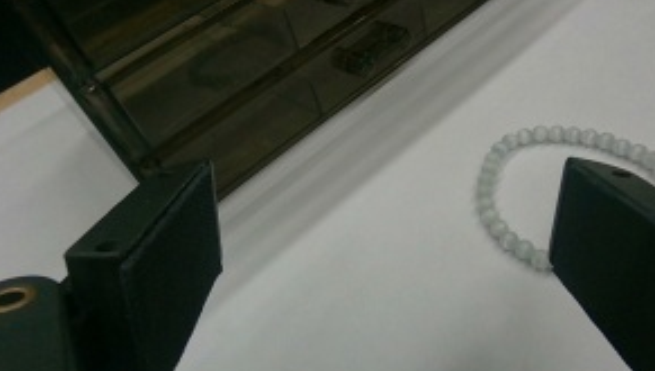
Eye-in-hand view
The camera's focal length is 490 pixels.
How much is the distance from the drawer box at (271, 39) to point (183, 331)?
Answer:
13 centimeters.
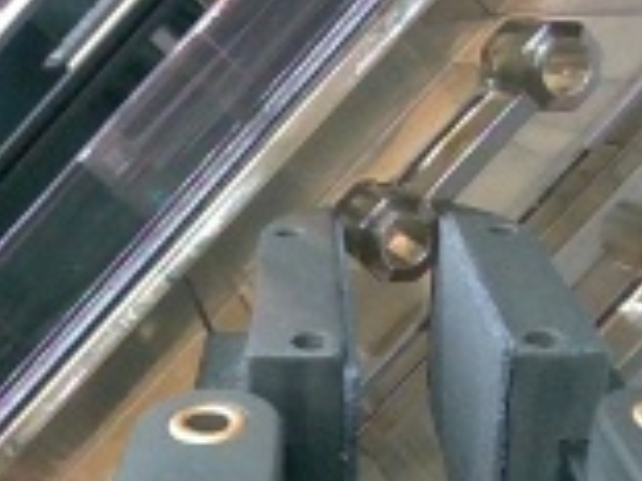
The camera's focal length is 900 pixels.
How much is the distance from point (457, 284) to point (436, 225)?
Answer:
1 centimeter.
